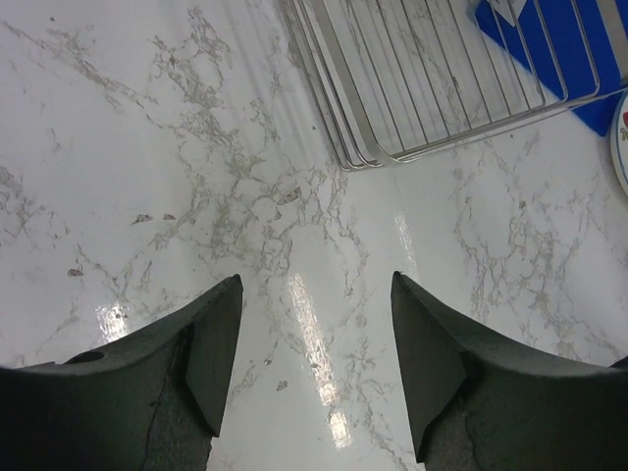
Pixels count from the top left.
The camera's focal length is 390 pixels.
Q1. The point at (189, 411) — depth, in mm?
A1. Maybe 90 millimeters.

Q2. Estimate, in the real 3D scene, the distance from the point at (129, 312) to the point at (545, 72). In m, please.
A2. The distance is about 0.539 meters.

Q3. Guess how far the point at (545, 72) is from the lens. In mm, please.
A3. It's 478 millimeters away.

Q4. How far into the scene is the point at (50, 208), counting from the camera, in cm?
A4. Roughly 28.7 centimeters from the viewpoint.

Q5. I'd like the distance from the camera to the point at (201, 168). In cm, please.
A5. The depth is 32.8 centimeters.

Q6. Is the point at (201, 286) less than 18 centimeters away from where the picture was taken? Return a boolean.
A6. false

